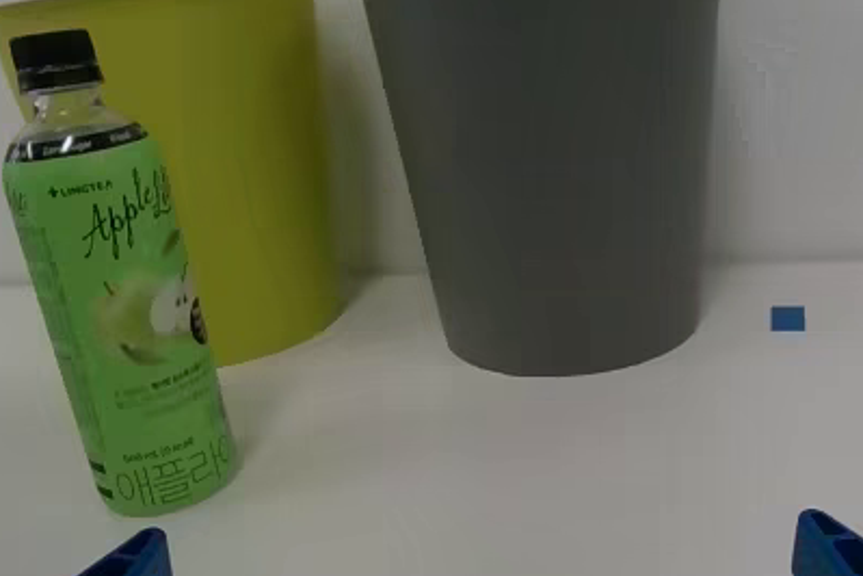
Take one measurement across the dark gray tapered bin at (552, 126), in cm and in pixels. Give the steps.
Real size: about 16.2 cm
Edge pixels: (404, 163), (707, 130)
Size in pixels = sqrt((707 - 404)^2 + (163 - 130)^2) = 305 px
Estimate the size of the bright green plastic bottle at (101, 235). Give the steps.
Real size: about 20.5 cm
Edge pixels: (41, 35), (183, 505)
Size in pixels = sqrt((183 - 41)^2 + (505 - 35)^2) = 491 px
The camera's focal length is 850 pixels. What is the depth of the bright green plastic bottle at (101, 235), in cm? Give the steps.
Distance = focal length * real size / size in pixels = 850 * 20.5 / 491 = 35.5 cm
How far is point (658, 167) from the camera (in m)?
0.429
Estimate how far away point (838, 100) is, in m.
0.551
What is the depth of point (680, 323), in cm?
48.0
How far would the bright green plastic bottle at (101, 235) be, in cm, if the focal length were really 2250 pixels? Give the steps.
Distance = focal length * real size / size in pixels = 2250 * 20.5 / 491 = 93.9 cm
